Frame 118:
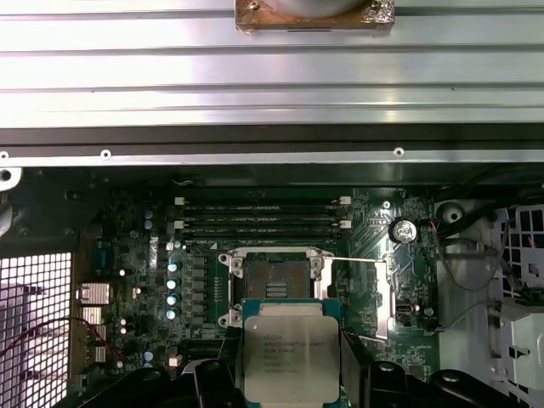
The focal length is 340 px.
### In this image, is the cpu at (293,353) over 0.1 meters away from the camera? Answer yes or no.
yes

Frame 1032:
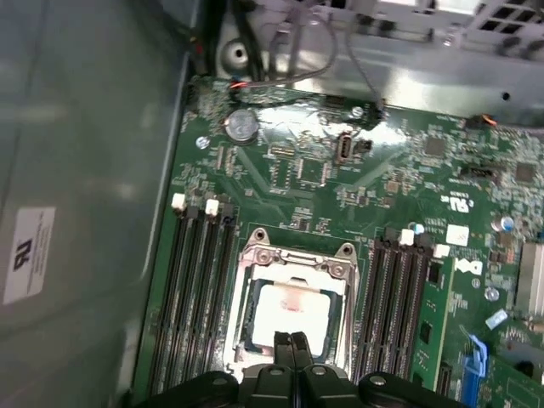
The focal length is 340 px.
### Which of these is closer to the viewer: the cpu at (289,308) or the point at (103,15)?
point at (103,15)

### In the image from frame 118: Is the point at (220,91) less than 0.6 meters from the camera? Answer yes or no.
yes

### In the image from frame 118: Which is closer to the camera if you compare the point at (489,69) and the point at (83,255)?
point at (83,255)

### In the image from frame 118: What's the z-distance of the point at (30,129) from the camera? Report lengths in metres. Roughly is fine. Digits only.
0.16

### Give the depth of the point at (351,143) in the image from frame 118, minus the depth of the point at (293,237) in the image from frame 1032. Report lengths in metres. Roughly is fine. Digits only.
-0.06

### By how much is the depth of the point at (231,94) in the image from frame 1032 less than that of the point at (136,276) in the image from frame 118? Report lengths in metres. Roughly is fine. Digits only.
0.09

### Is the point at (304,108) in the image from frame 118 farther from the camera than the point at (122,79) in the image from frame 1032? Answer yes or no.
yes

